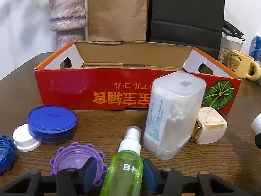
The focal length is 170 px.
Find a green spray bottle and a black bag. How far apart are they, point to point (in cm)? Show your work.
Green spray bottle: pixel (122, 181), depth: about 12.0 cm
Black bag: pixel (187, 9), depth: about 42.4 cm
Difference across the image: about 45.0 cm
Depth difference = 42.4 - 12.0 = 30.4 cm
Straight-line distance = sqrt(difference across the image^2 + depth difference^2) = sqrt(45.0^2 + 30.4^2) = 54.3 cm
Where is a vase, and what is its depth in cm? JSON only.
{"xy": [67, 14], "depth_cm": 43.8}
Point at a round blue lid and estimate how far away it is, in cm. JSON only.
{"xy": [52, 123], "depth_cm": 19.2}
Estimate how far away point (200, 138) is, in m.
0.193
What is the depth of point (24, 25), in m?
0.556
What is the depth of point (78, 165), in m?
0.150
